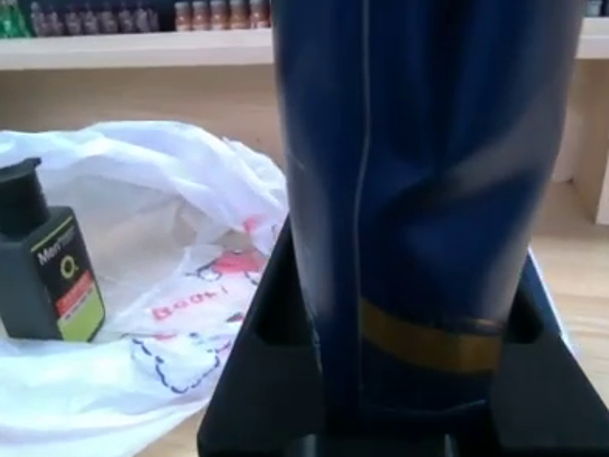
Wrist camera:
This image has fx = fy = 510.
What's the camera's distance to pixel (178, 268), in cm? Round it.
47 centimetres
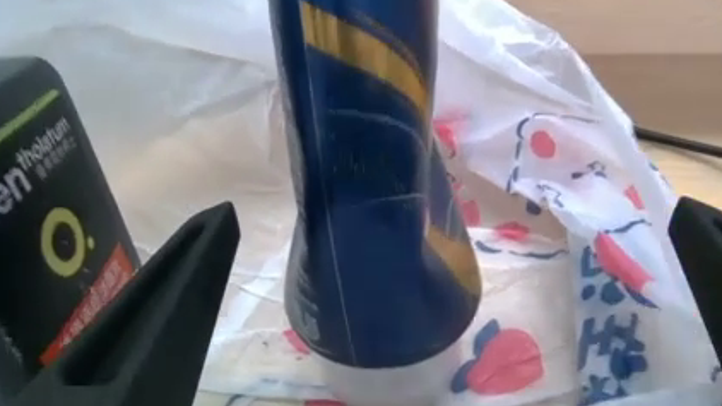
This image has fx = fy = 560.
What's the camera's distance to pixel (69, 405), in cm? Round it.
7 centimetres
